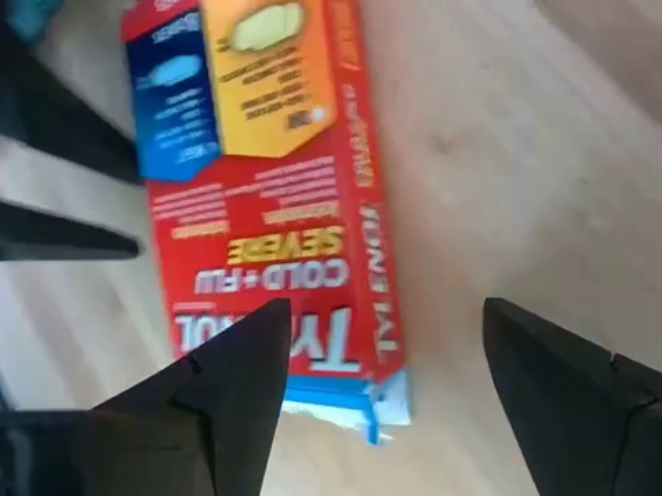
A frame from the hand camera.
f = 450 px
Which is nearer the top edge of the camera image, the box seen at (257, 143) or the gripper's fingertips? the box seen at (257, 143)
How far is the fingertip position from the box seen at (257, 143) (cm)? 5.9
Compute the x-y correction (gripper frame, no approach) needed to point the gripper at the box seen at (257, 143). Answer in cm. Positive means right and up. -3.6, 4.0
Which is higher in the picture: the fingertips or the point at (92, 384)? the fingertips
